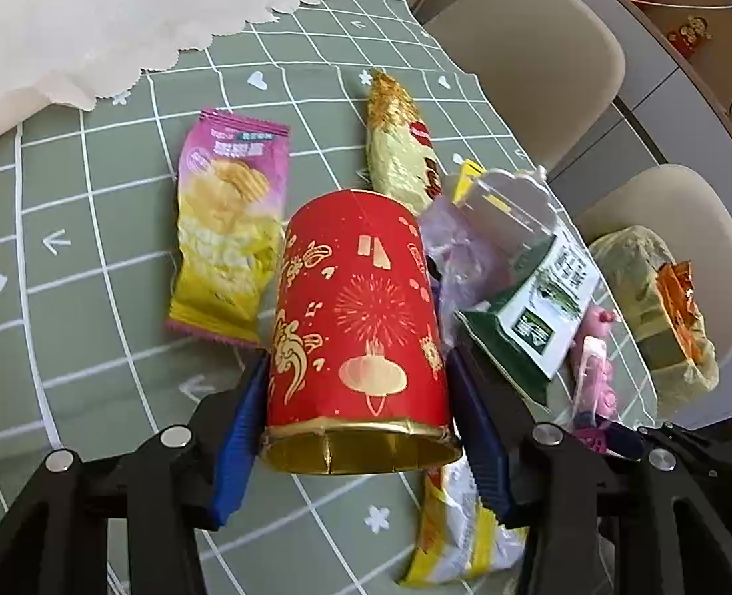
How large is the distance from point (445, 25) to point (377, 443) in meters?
0.94

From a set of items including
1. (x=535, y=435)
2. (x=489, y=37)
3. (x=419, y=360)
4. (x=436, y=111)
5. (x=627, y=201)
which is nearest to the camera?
(x=535, y=435)

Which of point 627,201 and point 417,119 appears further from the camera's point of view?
point 627,201

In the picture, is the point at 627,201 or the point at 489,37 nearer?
the point at 627,201

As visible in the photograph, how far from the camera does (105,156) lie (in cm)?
18.9

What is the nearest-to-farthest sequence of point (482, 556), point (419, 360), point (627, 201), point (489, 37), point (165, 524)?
point (165, 524), point (419, 360), point (482, 556), point (627, 201), point (489, 37)

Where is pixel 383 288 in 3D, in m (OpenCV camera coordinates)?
(0.004, -0.002, 0.108)

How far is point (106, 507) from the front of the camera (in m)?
0.07

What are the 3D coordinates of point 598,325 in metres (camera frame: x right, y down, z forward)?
(0.172, 0.024, 0.268)

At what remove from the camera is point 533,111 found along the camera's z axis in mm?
751

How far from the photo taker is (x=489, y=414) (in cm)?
8.9

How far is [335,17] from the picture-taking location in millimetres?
343

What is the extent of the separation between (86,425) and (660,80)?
1077mm

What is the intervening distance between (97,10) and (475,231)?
28.4cm

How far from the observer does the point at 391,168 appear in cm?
24.3

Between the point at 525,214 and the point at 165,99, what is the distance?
0.24m

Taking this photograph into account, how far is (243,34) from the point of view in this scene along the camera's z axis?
277 millimetres

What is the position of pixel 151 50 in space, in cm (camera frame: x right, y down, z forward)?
(-15.2, -17.0, 22.0)

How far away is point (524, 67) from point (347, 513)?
2.867 feet

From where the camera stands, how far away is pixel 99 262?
170 mm

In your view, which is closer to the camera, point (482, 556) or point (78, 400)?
point (78, 400)

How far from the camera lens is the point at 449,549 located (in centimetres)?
17.3

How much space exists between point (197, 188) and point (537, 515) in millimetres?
196
